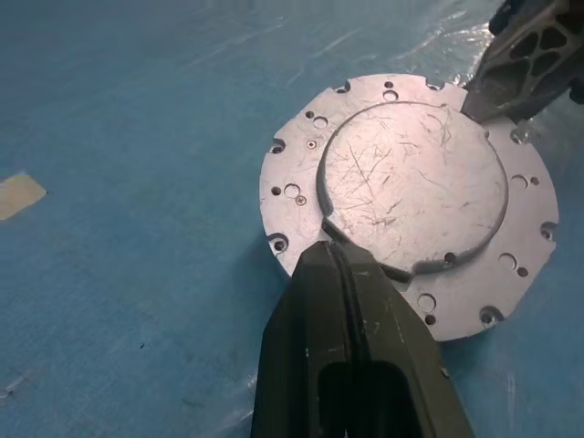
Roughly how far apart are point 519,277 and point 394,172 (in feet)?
0.155

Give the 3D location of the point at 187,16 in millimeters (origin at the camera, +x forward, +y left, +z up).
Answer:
(321, 97, 188)

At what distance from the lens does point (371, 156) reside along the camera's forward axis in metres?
0.118

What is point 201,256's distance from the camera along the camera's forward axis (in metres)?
0.151

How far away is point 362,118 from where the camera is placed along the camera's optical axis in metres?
0.125

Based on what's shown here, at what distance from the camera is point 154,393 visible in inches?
4.57

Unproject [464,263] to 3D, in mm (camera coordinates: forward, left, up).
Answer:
(104, -50, -12)

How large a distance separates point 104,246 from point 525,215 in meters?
0.159

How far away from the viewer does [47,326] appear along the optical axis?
12.9cm

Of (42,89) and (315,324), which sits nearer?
(315,324)

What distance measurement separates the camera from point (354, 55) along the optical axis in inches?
11.20

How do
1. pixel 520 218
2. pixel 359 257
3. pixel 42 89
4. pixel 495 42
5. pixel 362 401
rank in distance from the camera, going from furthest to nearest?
pixel 42 89
pixel 495 42
pixel 520 218
pixel 359 257
pixel 362 401

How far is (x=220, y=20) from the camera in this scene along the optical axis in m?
0.319

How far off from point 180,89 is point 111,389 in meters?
0.189

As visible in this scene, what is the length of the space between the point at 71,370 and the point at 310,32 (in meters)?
0.304

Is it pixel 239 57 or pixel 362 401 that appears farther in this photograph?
pixel 239 57

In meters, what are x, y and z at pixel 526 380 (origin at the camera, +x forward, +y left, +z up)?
(0.124, -0.082, -0.055)

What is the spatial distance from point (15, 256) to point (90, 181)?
49 millimetres

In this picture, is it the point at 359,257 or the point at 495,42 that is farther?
the point at 495,42

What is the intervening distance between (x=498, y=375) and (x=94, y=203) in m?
0.183

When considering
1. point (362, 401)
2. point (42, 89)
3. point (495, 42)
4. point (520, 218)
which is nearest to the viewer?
point (362, 401)

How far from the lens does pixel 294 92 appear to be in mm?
243

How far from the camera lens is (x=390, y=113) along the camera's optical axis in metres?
0.126
